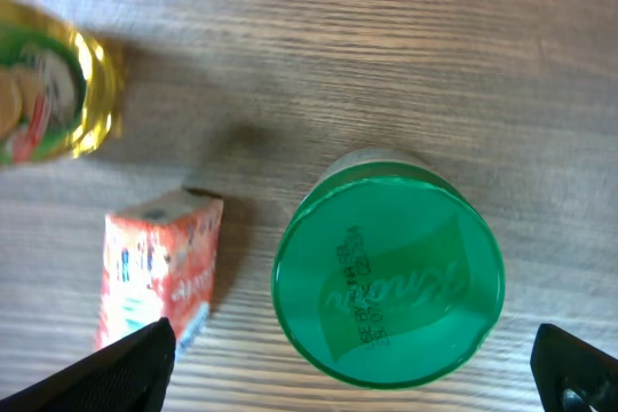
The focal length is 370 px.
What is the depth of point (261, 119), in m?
0.18
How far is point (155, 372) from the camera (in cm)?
8.6
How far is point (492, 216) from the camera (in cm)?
18.4
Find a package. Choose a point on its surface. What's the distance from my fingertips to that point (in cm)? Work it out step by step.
Where the fingertips would meet: at (352, 341), depth ≈ 9.5 cm
Package: at (159, 252), depth ≈ 13.7 cm
Ahead = object depth - fingertip depth = 13.7 - 9.5 = 4.2 cm
Right of the fingertips ≈ -7.1 cm
Down from the fingertips ≈ -1.7 cm
Total distance = √(ahead² + right² + down²) = √(4.2² + (-7.1)² + (-1.7)²) = 8.4 cm
